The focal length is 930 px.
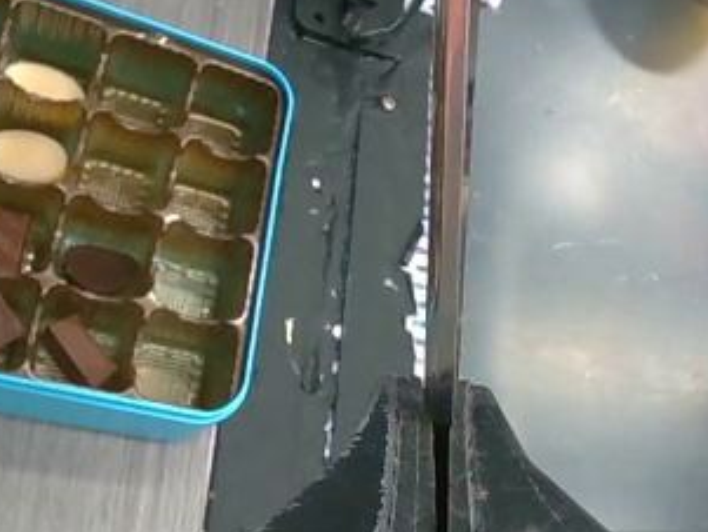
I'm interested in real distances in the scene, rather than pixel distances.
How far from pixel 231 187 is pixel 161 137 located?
0.143ft

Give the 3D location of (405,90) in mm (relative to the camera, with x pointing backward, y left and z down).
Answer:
(-571, -33, -108)

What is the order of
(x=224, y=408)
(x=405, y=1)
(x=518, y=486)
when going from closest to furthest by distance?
(x=518, y=486)
(x=224, y=408)
(x=405, y=1)

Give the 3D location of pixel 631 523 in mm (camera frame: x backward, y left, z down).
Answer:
(-542, -168, 156)

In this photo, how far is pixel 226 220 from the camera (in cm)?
48.2

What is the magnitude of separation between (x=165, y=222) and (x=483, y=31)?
0.919 ft

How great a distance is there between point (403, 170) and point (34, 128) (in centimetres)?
20.5

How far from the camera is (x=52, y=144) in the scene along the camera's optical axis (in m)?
0.45

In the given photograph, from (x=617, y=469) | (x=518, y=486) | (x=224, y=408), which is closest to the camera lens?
(x=518, y=486)

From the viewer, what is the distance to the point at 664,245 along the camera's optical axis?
0.63 m

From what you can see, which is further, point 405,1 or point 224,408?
point 405,1

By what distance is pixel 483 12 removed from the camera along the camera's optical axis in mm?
622

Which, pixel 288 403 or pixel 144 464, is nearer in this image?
pixel 144 464

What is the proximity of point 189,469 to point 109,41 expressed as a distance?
206 millimetres

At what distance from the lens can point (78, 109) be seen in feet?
1.48

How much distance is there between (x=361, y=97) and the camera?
0.56 meters

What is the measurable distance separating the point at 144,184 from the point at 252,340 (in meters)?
0.11

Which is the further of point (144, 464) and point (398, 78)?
point (398, 78)

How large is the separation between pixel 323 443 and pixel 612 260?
0.799ft

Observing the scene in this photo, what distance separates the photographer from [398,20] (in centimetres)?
57.9

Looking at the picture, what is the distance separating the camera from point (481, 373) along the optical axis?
1.745 feet

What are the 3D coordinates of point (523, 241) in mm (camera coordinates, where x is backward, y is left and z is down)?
(-575, -107, -16)

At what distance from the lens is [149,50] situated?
0.46 metres
